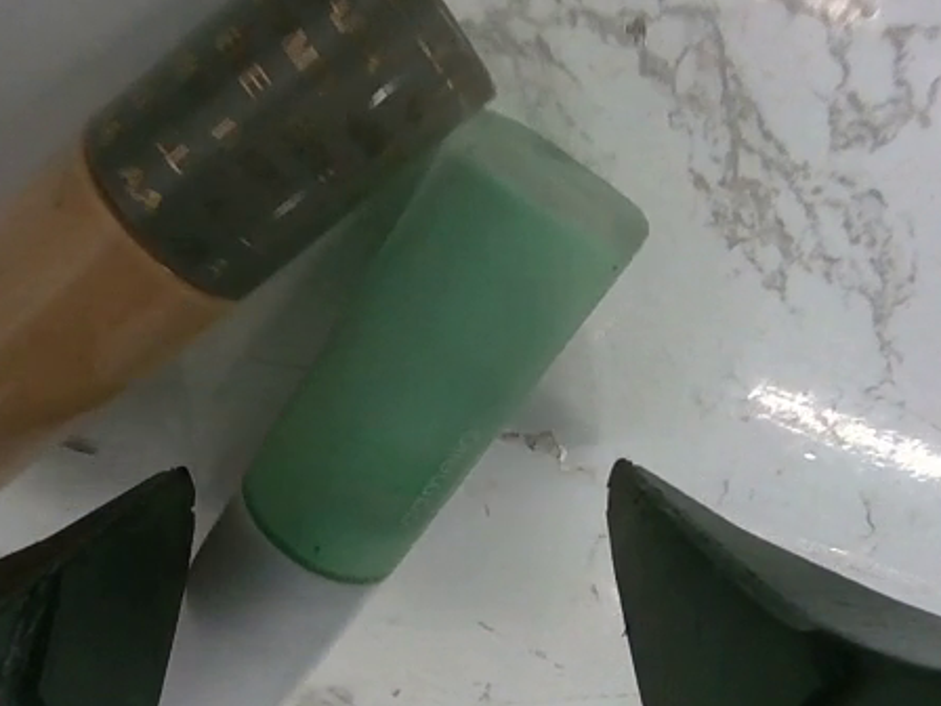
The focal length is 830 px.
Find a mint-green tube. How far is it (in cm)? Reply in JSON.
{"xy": [511, 240], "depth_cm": 10.6}
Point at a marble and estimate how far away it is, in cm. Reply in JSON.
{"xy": [809, 68], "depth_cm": 12.8}
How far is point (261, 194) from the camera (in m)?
0.100
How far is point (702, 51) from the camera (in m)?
0.125
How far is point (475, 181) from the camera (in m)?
0.105
